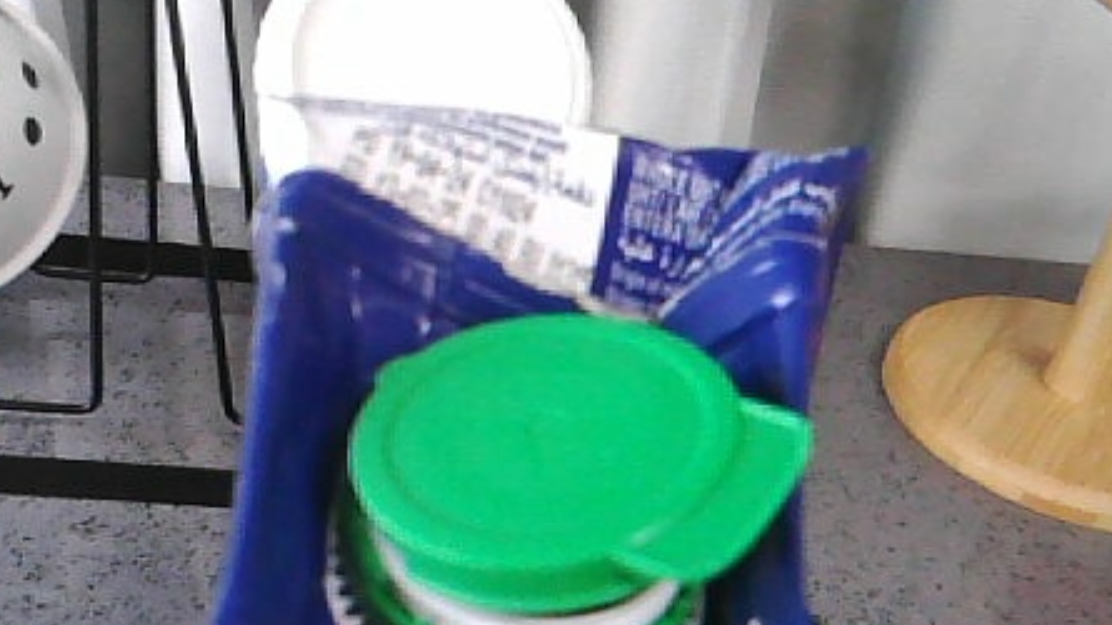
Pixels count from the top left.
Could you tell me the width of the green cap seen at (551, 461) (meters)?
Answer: I'd put it at 0.032m.
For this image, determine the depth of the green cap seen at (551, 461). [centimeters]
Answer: Somewhere near 8.7cm.
